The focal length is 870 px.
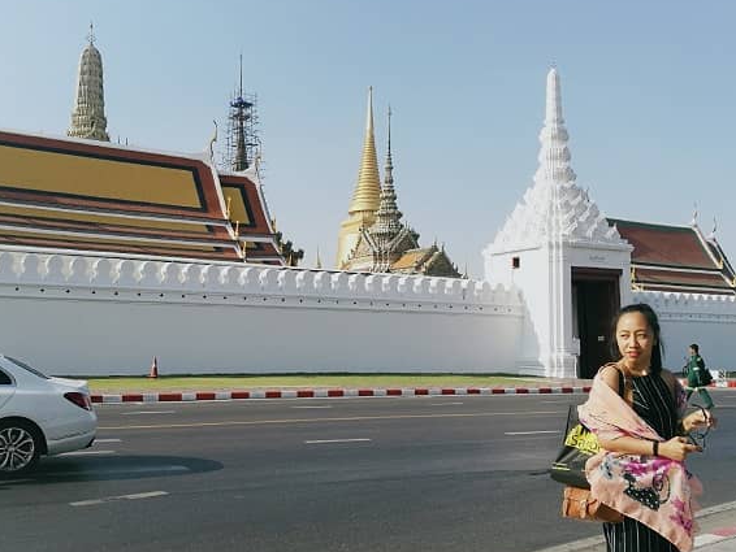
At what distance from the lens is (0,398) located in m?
8.20

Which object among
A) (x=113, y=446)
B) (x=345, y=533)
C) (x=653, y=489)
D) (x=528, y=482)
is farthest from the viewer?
(x=113, y=446)

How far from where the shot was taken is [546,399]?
20.5 m

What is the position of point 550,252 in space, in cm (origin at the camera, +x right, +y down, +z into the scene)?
(580, -74, 2789)

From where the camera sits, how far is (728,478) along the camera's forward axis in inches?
376

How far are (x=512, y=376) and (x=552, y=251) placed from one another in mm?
4197

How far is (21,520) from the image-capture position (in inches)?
257

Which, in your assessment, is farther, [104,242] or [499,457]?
[104,242]

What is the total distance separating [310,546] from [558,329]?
22239 mm

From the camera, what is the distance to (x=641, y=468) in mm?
3252

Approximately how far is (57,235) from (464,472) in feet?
73.0

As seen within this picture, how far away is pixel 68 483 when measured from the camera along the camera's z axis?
8.02m

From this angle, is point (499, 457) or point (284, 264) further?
point (284, 264)

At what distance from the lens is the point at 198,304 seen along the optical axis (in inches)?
923

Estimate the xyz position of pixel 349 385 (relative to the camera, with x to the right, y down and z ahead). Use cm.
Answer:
(-48, 279, 2207)

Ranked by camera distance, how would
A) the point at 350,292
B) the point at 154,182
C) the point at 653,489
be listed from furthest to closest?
the point at 154,182 → the point at 350,292 → the point at 653,489

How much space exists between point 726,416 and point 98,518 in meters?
13.6

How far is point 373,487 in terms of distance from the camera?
27.3 ft

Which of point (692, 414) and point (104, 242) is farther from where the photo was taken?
point (104, 242)

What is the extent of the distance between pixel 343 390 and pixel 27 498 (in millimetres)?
13006

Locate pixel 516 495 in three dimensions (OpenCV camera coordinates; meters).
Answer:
(1.40, 2.07, 8.19)

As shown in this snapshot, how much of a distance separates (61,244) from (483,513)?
23.5m

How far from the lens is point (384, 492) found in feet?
26.6
